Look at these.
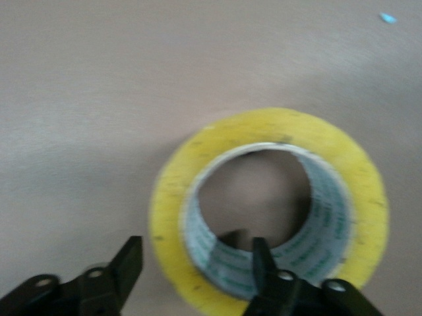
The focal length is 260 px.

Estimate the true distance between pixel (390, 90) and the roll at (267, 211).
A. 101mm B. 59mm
A. 101mm

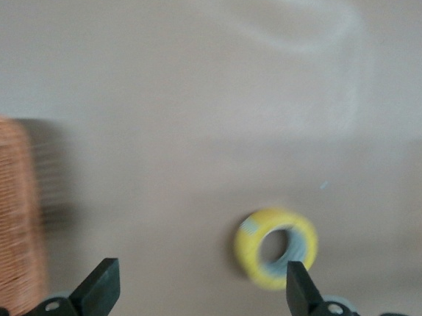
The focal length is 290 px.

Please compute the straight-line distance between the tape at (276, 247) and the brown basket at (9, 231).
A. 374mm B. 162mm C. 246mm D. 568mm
A. 374mm

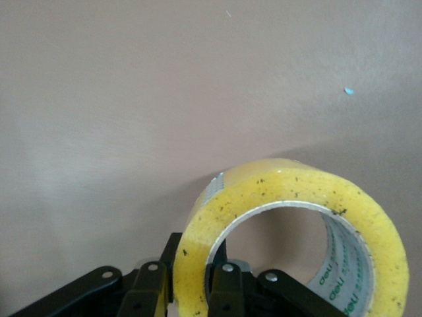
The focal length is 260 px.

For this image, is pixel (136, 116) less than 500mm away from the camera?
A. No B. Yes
B. Yes

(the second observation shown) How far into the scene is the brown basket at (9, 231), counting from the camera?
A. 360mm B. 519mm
A. 360mm

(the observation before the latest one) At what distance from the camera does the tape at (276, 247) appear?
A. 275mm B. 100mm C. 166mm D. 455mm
D. 455mm

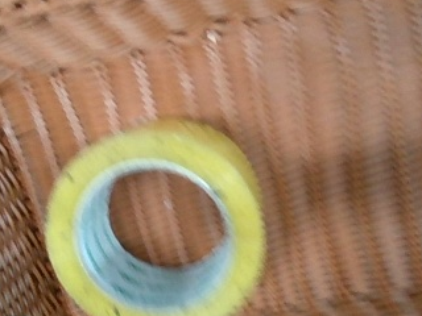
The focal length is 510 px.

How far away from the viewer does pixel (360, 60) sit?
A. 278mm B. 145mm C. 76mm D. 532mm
A. 278mm

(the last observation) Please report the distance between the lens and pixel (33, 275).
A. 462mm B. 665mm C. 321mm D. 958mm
C. 321mm

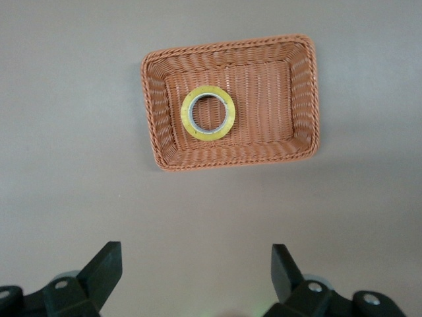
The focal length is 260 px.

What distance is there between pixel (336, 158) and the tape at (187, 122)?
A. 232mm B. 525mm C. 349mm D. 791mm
C. 349mm

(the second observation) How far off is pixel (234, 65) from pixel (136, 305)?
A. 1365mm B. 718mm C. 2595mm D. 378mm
D. 378mm

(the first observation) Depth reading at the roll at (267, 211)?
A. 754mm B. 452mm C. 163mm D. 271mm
C. 163mm

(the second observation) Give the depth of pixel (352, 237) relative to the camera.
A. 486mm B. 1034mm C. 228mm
A. 486mm

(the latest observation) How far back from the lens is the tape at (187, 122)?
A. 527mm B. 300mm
A. 527mm

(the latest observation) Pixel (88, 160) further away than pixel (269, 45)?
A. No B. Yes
B. Yes

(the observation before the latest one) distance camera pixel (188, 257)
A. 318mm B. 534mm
A. 318mm

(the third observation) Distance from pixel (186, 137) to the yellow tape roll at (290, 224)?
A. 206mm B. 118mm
B. 118mm

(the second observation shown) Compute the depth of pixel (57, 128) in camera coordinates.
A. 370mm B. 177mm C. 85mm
A. 370mm

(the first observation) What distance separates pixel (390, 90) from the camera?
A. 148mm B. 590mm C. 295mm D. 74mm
A. 148mm

